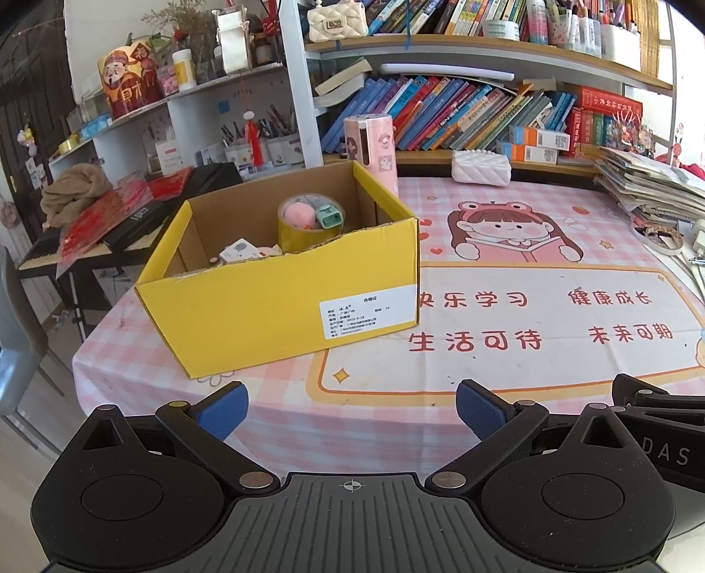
**between the spot at pixel (377, 125) and the spot at pixel (127, 242) which is further from camera**
the spot at pixel (127, 242)

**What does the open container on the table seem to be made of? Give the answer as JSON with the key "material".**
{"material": "cardboard"}

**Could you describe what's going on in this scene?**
A black gripper faces a table with a pink checked cloth printed with a cartoon girl and Chinese text. An open yellow box holding a roll of tape and a few small items sits on the table. Behind it are shelves full of books, and a grey chair stands off to the left.

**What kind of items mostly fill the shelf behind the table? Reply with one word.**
Books

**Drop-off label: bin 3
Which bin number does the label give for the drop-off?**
The label gives bin number 3.

**How much distance separates the camera from the yellow box near (282, 304)?**
0.263 m

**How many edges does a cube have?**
Twelve edges

